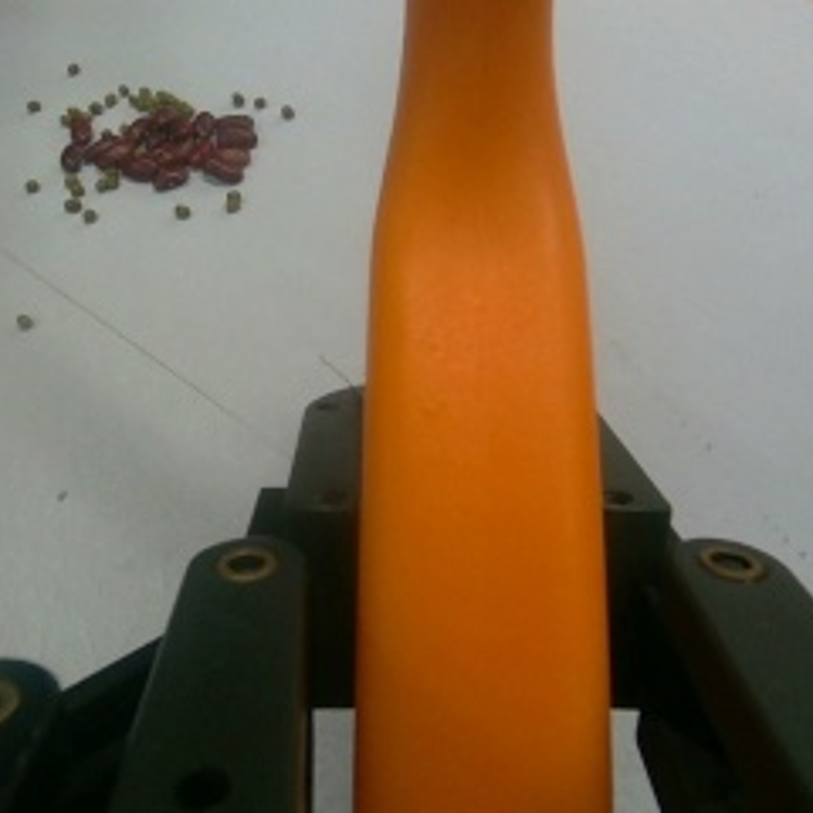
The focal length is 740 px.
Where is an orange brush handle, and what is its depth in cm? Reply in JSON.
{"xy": [482, 550], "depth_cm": 6.9}
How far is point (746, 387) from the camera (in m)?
0.210
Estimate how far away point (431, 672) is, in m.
0.066
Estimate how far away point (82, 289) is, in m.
0.243
